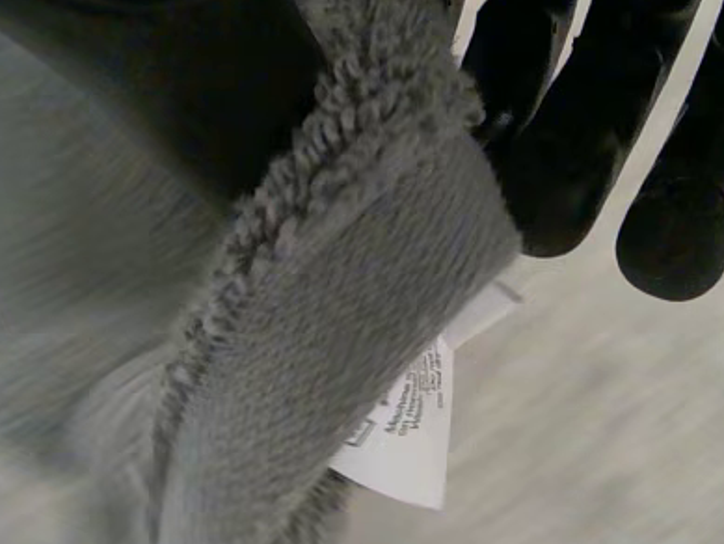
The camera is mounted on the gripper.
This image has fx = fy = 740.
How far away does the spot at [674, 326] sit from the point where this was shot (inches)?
19.8 in
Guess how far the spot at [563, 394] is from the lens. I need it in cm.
51.8 cm
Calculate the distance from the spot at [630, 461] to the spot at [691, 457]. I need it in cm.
4.1 cm
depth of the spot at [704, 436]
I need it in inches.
18.7 in
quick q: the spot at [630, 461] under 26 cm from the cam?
no
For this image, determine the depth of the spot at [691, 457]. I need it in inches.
18.6 in
